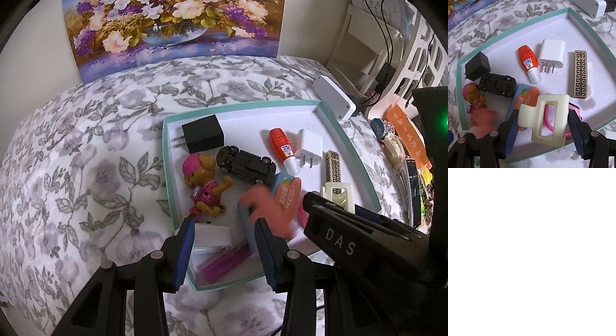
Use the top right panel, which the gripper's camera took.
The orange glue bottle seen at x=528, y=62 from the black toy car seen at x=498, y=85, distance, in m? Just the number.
0.063
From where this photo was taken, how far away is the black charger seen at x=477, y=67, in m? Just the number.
0.195
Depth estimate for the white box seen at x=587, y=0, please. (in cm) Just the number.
20.7
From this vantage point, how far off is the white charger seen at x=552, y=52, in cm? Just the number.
17.9
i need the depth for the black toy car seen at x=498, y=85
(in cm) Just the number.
17.6
